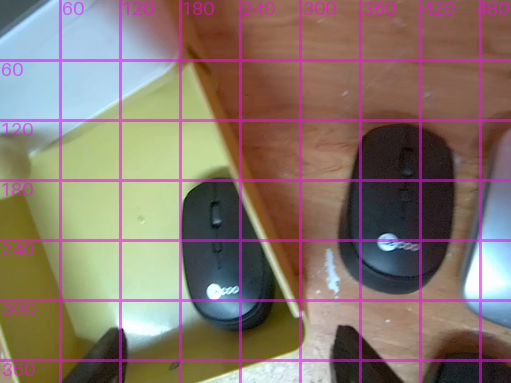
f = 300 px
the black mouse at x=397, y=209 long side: 0.097 meters.
